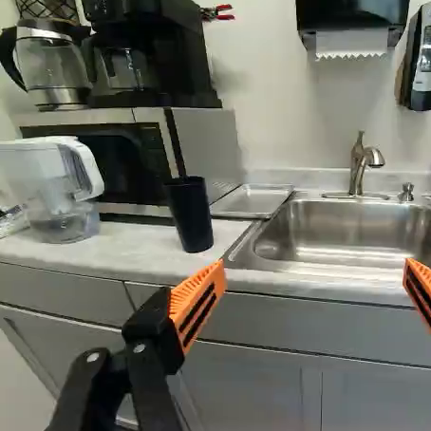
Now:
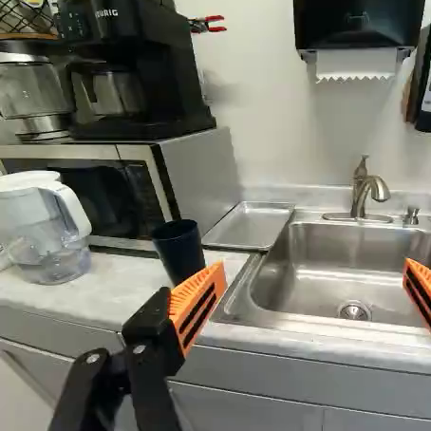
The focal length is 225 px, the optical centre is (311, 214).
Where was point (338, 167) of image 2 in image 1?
[336, 150]
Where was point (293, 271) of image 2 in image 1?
[293, 248]
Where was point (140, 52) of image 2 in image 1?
[157, 31]
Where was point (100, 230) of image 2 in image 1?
[109, 197]
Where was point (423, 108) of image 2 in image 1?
[415, 88]
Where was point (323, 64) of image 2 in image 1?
[322, 45]
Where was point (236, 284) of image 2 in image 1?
[240, 241]
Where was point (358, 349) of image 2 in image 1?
[357, 287]
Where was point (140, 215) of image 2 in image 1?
[150, 182]
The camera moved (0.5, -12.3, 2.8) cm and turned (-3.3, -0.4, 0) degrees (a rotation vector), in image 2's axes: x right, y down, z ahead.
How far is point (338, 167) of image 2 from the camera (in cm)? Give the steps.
In image 1: (336, 150)
Lens distortion: small
Corrected for the turn = (336, 150) rotated by (3.3, 0.4, 0) degrees = (338, 136)
Disparity in y = 136 - 167 = -31 px
Pixels from centre = 136 - 214 = -78 px
Depth = (focal length * move down - pixels from centre * move ahead) / disparity = (225 * (-12.3) - (-78) * 2.8) / (-31) = (-2767.5 - (-218.4)) / (-31) = -2549.1 / (-31) = 82.2 cm
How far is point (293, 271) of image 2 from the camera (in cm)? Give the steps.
In image 1: (293, 248)
Lens distortion: small
Corrected for the turn = (293, 248) rotated by (3.3, 0.4, 0) degrees = (295, 235)
Disparity in y = 235 - 271 = -36 px
Pixels from centre = 235 - 214 = 21 px
Depth = (focal length * move down - pixels from centre * move ahead) / disparity = (225 * (-12.3) - 21 * 2.8) / (-36) = (-2767.5 - 58.8) / (-36) = -2826.3 / (-36) = 78.5 cm
